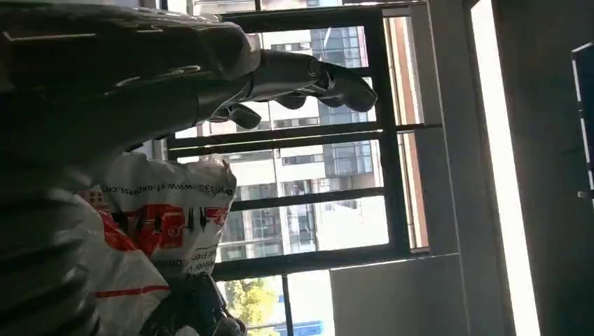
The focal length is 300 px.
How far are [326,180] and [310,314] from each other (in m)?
0.830

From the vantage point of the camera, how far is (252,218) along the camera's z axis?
5.932ft

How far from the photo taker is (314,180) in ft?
6.006

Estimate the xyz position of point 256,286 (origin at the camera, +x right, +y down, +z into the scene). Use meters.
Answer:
(-0.279, 0.719, 1.837)

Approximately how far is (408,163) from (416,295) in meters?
0.792

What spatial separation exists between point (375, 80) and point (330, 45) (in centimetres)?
35.4

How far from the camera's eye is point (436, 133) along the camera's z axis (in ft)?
6.012

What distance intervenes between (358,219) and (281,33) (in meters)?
1.252

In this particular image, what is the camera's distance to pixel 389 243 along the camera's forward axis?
5.915 feet

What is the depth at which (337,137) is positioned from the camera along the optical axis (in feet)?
6.017

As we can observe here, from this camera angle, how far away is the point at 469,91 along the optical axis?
1.787 m

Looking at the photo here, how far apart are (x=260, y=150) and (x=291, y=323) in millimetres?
1076

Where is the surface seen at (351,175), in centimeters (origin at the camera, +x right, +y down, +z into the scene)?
(30.3, 3.5, 183.7)

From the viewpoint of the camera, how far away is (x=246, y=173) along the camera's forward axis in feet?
5.974

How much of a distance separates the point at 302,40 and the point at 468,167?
1.274 meters

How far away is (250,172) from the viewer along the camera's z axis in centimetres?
182.2

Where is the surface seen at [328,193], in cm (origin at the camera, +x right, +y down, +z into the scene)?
(16.2, 14.6, 182.7)

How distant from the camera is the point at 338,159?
1.841 m
